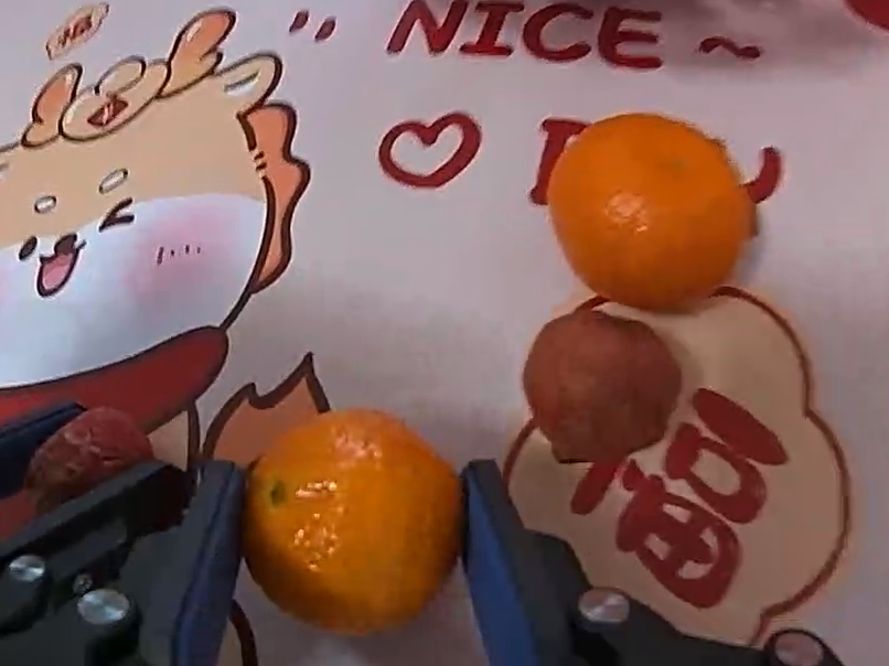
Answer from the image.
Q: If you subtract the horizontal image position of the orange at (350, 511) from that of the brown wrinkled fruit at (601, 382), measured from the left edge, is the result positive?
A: yes
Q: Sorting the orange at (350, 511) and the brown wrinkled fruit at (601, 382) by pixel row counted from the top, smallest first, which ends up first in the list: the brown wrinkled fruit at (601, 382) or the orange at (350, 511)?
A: the brown wrinkled fruit
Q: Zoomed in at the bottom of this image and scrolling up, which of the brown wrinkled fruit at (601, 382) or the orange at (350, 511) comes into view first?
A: the orange
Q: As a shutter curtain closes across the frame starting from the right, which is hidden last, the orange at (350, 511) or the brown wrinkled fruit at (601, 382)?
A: the orange
